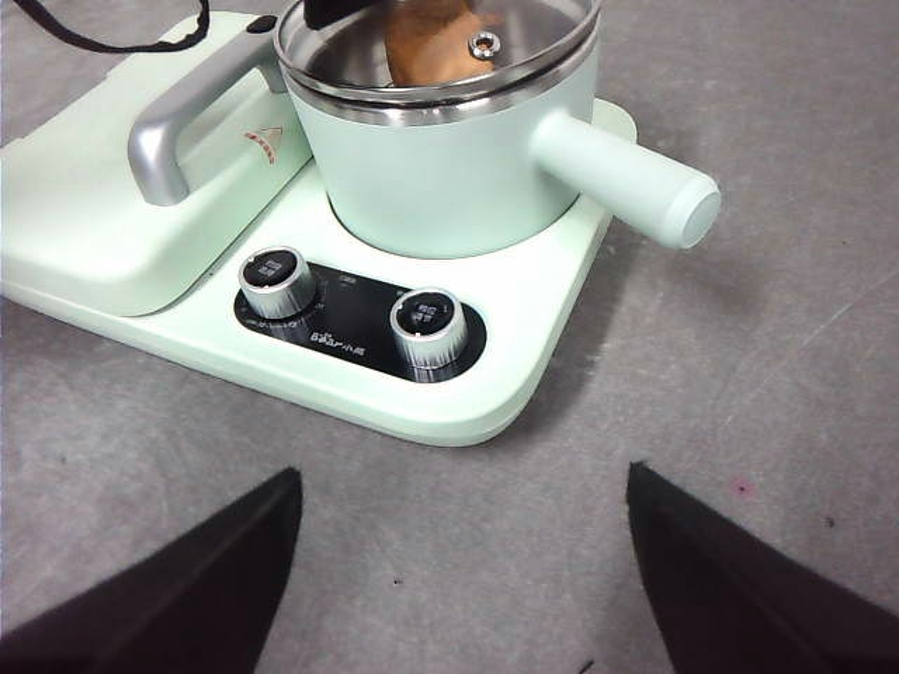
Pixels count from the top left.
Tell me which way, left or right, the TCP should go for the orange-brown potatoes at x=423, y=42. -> left
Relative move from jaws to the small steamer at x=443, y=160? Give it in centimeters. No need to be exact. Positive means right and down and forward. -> [-1, -4, 19]
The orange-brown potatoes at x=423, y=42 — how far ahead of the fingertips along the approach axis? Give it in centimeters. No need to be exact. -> 24
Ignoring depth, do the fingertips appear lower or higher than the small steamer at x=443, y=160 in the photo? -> lower
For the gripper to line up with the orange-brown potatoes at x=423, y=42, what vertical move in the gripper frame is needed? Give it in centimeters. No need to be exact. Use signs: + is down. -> -9
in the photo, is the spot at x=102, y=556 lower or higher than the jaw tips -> lower
